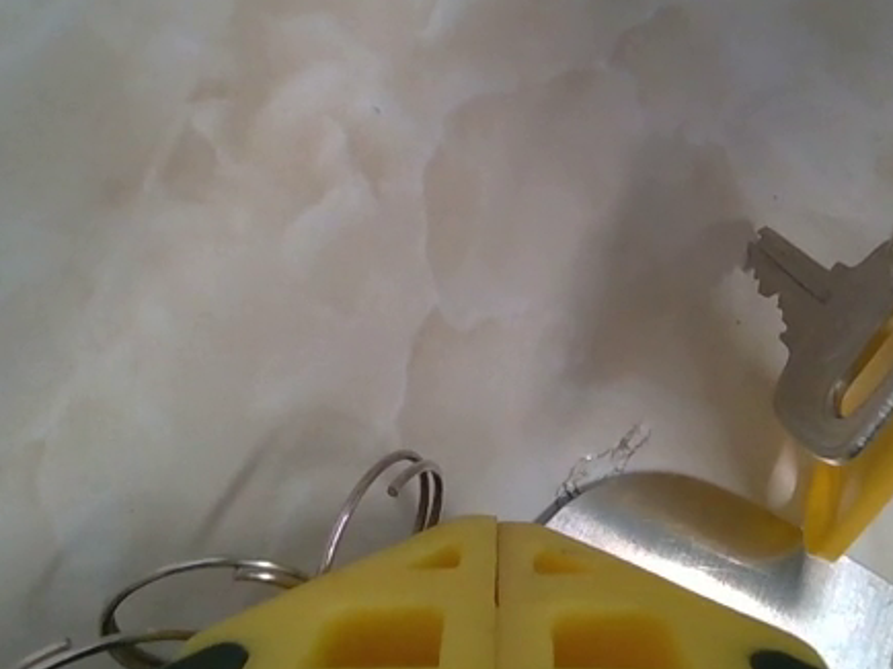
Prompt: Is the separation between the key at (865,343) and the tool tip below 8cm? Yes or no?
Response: yes

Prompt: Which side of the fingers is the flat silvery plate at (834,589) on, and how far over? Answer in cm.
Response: The lateral move that lines the hand up with the flat silvery plate at (834,589) is 4.6cm right.

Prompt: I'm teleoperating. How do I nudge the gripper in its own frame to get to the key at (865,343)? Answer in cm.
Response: Using the gripper's own axes, the move from the fingertips to the key at (865,343) is 4.0cm right, 2.6cm up and 0.6cm forward.

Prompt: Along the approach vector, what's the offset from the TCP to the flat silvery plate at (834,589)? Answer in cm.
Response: The remaining forward travel before the fingers are even with the flat silvery plate at (834,589) is 1.1cm.

